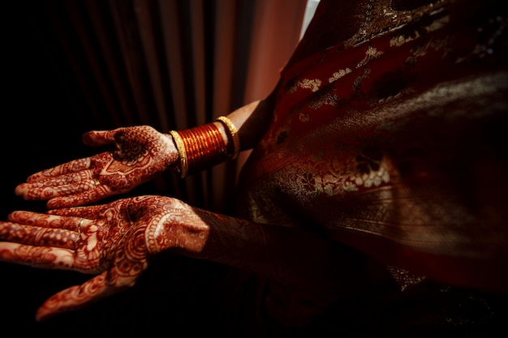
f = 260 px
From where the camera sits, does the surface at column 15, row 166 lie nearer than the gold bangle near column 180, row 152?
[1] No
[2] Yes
[1]
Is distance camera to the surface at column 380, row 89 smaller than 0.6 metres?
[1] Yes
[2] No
[1]
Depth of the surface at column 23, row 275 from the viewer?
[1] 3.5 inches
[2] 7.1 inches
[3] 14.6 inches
[3]
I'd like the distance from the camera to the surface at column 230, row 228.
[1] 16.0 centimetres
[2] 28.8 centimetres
[2]
